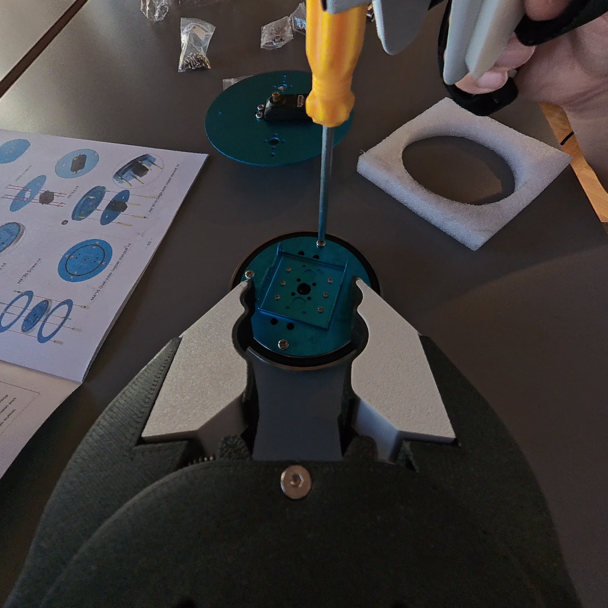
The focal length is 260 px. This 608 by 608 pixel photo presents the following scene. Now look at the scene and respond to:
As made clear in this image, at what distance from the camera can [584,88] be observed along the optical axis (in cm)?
13.5

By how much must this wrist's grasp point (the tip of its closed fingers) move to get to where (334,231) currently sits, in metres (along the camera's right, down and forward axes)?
(0.024, -0.041, 0.043)

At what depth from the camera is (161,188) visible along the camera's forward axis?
8.79 inches

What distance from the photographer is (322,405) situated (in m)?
0.147

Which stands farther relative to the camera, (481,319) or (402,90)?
(402,90)

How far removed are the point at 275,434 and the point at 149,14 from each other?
0.557 m

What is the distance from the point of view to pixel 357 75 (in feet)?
0.919

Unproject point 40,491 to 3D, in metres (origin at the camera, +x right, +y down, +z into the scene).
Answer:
(-0.139, 0.099, 0.134)

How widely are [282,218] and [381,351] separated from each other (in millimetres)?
152

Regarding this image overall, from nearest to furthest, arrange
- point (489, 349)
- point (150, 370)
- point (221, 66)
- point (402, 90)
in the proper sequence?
point (150, 370) < point (489, 349) < point (402, 90) < point (221, 66)

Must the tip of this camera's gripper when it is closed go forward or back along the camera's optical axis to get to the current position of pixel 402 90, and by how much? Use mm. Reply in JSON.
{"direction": "forward", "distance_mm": 112}

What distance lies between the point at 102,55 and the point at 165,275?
0.363 m

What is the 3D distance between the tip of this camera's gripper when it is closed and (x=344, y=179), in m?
0.118

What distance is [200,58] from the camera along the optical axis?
0.296m

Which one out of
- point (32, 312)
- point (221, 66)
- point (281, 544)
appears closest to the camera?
point (281, 544)

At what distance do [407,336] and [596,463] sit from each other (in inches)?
5.29

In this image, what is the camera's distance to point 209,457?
6.7 cm

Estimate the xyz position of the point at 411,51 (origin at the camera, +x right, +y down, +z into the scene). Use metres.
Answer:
(0.124, -0.291, 0.294)

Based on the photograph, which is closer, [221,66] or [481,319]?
[481,319]

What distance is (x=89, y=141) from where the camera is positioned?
255 mm

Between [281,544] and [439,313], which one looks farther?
[439,313]

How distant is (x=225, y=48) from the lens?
0.316m

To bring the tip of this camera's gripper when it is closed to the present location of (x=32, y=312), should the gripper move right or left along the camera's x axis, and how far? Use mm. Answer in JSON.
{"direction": "left", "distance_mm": 188}

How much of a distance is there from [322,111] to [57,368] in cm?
20.7

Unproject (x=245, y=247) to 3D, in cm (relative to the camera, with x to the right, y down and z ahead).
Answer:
(-4.4, -4.3, 19.4)

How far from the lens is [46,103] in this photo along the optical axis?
11.29 inches

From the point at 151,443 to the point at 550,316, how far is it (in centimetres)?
21.7
